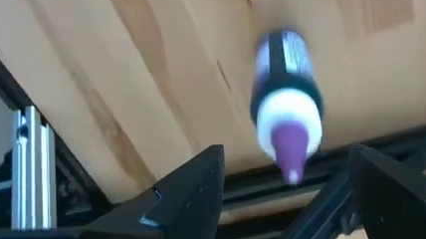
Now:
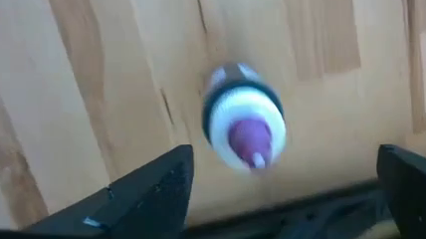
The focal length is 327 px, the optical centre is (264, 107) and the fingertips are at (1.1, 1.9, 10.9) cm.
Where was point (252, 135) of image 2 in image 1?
[289, 148]
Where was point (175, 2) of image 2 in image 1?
out of view
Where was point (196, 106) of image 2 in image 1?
[248, 75]
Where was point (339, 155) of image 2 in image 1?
[393, 105]
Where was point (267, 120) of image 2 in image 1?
[305, 125]
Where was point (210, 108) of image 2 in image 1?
[257, 104]
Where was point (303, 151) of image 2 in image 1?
[356, 101]
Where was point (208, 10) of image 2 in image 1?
out of view
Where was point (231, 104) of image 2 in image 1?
[273, 108]
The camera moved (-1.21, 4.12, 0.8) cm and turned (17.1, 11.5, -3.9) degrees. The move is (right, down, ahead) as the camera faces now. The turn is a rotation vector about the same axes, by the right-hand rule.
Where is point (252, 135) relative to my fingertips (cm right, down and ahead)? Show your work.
In image 1: (289, 148)
Lens distortion: small
With the camera's turn undone = (289, 148) rotated by (-17.1, -11.5, 3.9) degrees = (215, 255)
Parallax in y = 255 − 135 = 120 px
Pixels from centre = 255 − 107 = 148 px
Depth = (focal length × move down − pixels from centre × move ahead) / parallax = (327 × 4.12 − 148 × 0.8) / 120 = (1347.24 − 118.4) / 120 = 1228.84 / 120 = 10.2 cm
Right of the camera = (x − centre x) × depth / focal length = (252 − 264) × 10.2 / 327 = -0.4 cm
Down from the camera = (y − centre y) × depth / focal length = (135 − 107) × 10.2 / 327 = 0.9 cm
Offset = (right, down, depth) − fingertips = (-0.4, 0.9, 10.2) − (1.1, 1.9, 10.9) = (-1.5, -1.0, -0.7) cm
If I closed now, would that point be between the fingertips? maybe
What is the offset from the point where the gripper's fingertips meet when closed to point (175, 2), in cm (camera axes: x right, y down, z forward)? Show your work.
In image 1: out of view, so can't triangulate
Depth by eye ≈ 19.4 cm
Right of the camera = (x − centre x) × depth / focal length = (175 − 264) × 19.4 / 327 = -5.3 cm
Down from the camera = (y − centre y) × depth / focal length = (2 − 107) × 19.4 / 327 = -6.2 cm
Offset = (right, down, depth) − fingertips = (-5.3, -6.2, 19.4) − (1.1, 1.9, 10.9) = (-6.4, -8.1, 8.5) cm
If I closed now, would that point be between the fingertips? no
